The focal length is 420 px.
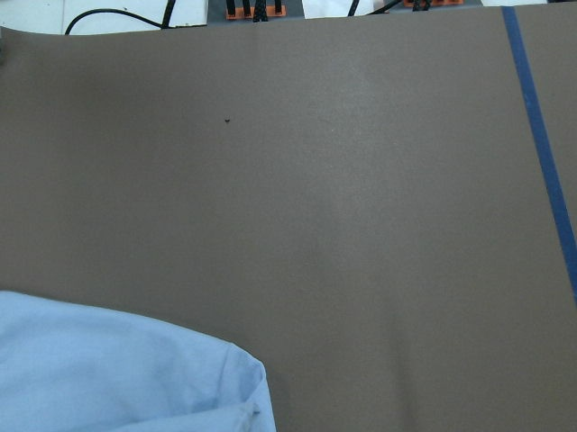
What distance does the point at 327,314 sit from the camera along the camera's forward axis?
25.6cm

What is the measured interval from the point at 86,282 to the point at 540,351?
28.2 cm

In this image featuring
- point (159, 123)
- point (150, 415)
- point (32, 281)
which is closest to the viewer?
point (150, 415)

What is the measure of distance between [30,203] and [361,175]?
0.220 metres

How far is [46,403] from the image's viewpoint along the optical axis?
24.0cm

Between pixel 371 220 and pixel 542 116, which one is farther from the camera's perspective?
pixel 542 116

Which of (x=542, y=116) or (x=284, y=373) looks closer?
(x=284, y=373)

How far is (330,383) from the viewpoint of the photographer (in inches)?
9.66

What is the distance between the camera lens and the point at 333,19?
1.037 ft

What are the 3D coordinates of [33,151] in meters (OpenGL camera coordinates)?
(-0.174, 0.043, -0.283)

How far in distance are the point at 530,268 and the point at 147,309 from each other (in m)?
0.242

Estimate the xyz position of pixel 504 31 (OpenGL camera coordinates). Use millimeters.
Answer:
(163, 139, -315)

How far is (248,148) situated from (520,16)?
234 mm

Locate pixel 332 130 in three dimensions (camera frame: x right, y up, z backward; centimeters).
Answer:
(3.0, 5.9, -29.1)

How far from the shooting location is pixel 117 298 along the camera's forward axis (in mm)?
258

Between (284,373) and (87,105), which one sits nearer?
(284,373)

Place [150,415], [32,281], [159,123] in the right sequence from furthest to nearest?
1. [159,123]
2. [32,281]
3. [150,415]

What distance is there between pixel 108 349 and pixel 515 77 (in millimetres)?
332

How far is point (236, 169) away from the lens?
0.924ft

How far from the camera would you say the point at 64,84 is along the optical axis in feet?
0.977

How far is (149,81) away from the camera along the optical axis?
0.299 m

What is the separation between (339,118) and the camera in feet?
0.962

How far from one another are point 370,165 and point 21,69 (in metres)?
0.260
